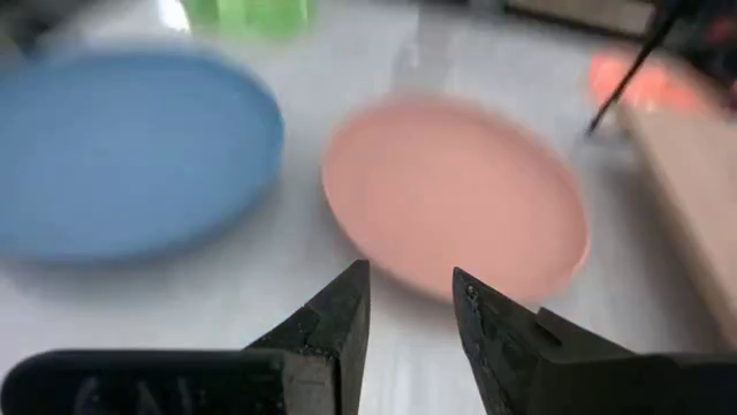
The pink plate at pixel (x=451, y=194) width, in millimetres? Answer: 181mm
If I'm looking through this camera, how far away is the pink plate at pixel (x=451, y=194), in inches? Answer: 11.3in
